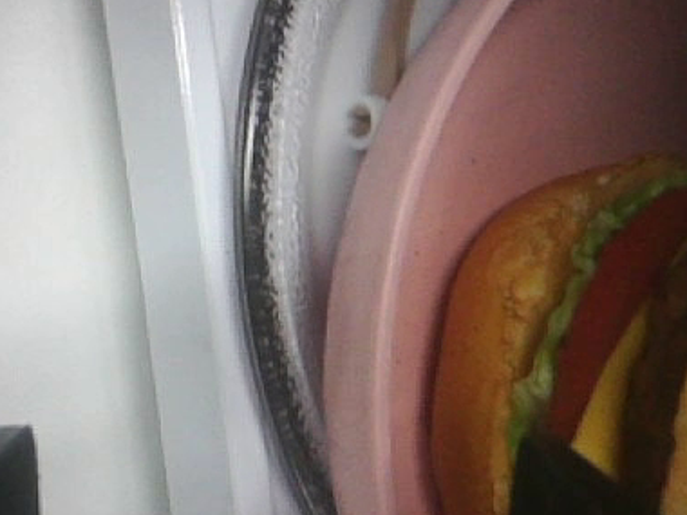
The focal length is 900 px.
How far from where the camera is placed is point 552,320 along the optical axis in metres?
0.161

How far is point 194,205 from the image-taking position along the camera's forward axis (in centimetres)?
15.8

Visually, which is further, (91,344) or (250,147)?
(91,344)

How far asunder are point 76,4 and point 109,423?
0.311ft

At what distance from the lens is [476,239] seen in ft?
0.606

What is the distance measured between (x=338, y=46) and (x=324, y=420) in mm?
72

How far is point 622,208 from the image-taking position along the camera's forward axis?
0.566 feet

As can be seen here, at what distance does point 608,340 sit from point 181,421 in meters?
0.078

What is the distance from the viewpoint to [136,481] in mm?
203

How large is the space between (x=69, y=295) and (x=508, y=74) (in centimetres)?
10.5

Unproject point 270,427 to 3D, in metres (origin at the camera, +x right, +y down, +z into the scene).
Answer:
(-0.013, 0.031, 0.163)

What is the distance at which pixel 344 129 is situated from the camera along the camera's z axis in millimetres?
177

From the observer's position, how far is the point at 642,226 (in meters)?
0.169

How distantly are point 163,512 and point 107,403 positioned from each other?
0.029 meters

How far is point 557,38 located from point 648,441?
0.091 m

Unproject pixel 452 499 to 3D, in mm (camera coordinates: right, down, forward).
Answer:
(20, 45, 169)

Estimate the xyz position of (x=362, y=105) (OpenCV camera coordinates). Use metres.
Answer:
(0.004, -0.030, 0.179)

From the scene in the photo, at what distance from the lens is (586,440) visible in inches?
5.97

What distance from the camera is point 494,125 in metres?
0.189

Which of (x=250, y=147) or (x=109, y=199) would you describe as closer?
(x=250, y=147)
